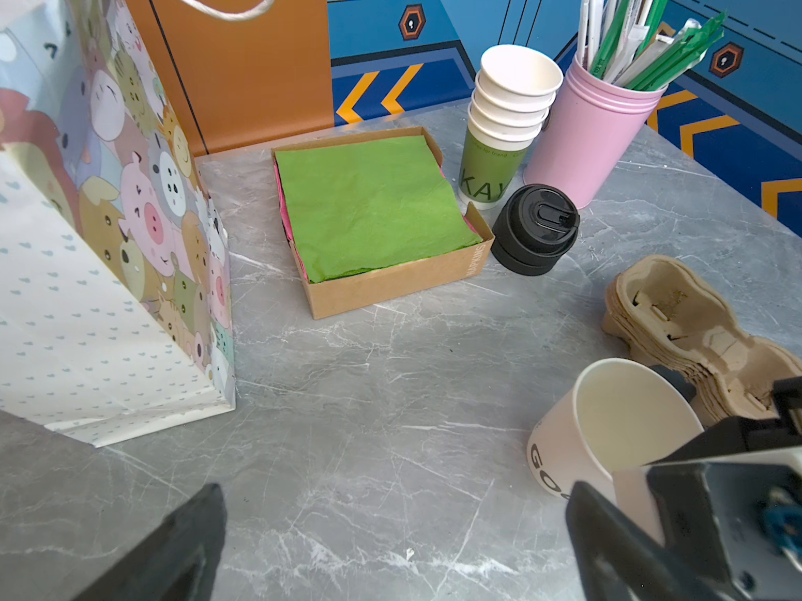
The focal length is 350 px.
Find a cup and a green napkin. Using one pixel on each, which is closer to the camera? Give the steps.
Cup: at (653, 422), depth ≈ 26.1 cm
Green napkin: at (370, 197), depth ≈ 40.5 cm
Compare the depths: 26.1 < 40.5
Closer to the camera: cup
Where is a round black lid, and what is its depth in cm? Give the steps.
Pixel: (542, 214)
Opposite edges: (529, 185), (558, 249)
Apparent size = √((558 − 529)² + (249 − 185)²) = 70 px
Actual size ≈ 7.8 cm
Depth = focal length × actual size / apparent size = 350 × 7.8 / 70 = 39.0 cm
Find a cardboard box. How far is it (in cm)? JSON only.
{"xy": [339, 295], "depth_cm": 34.9}
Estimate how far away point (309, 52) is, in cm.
49.0
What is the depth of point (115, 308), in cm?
17.5
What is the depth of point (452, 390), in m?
0.344
